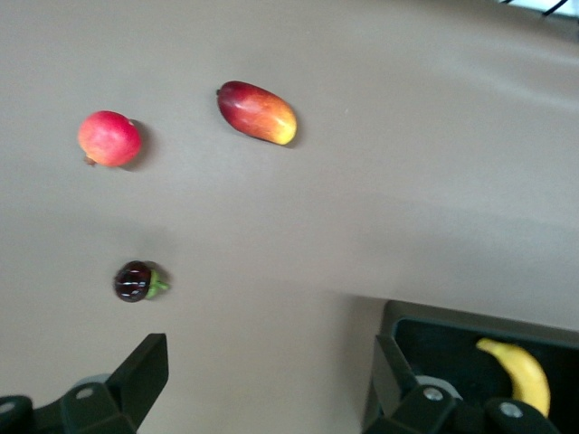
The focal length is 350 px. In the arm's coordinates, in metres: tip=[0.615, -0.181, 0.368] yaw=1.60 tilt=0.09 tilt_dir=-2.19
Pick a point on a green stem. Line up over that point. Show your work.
Green stem: pixel (156, 285)
Spot straight below the gripper: (303, 253)
Offset right in the image ~ -0.223 m
Offset up in the image ~ -0.042 m
Image right, in the arm's axes = (cos(yaw), sin(yaw)) = (cos(1.60), sin(1.60)) = (-0.029, 1.000)
Image up, in the arm's axes = (-sin(yaw), cos(yaw)) = (-1.000, -0.029)
Move = offset right * image right + offset up * image up = -0.223 * (-0.029, 1.000) + (-0.042) * (-1.000, -0.029) = (0.048, -0.222) m
New position = tip + move = (0.615, -0.181) + (0.048, -0.222) = (0.663, -0.403) m
Distance to move = sqrt(0.048**2 + (-0.222)**2) = 0.227 m
Lined up before the move (within 0.02 m)? 0.227 >= 0.02, so no
